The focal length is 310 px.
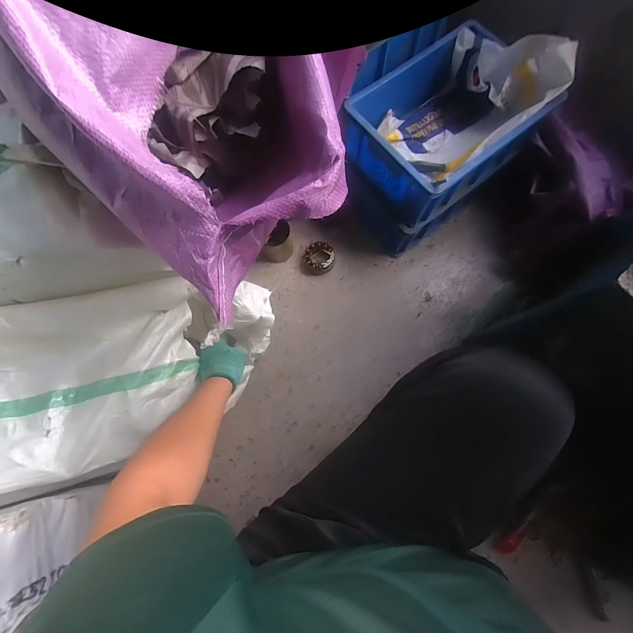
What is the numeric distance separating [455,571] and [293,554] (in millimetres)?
178

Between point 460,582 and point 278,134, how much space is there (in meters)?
0.57

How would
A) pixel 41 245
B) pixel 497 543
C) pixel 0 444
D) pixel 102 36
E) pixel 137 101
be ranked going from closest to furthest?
pixel 102 36, pixel 137 101, pixel 41 245, pixel 0 444, pixel 497 543

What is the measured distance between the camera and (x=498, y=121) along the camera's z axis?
75.8cm

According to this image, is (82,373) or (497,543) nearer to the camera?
(82,373)

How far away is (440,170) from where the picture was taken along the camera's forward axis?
754 millimetres

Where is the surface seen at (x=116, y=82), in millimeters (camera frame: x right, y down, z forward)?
(-189, -221, 295)

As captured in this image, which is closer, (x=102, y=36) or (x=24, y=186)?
(x=102, y=36)

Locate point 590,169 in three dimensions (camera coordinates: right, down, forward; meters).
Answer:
(0.629, -0.338, 0.717)

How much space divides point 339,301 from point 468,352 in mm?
520

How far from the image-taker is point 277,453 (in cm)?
77.8

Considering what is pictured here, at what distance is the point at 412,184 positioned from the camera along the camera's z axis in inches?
27.01

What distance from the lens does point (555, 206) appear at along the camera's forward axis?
30.10 inches

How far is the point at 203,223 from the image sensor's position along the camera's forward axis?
10.65 inches

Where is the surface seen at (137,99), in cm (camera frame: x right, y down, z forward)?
(-17.9, -21.7, 31.3)

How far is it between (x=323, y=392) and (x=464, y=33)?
3.035ft

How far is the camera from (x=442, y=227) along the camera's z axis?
93.6 centimetres

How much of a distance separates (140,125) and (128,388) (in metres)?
0.41

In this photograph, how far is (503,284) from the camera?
881mm

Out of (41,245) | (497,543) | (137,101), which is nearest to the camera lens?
(137,101)

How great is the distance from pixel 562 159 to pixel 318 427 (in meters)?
0.87

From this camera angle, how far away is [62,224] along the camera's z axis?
16.73 inches

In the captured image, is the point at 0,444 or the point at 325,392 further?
the point at 325,392
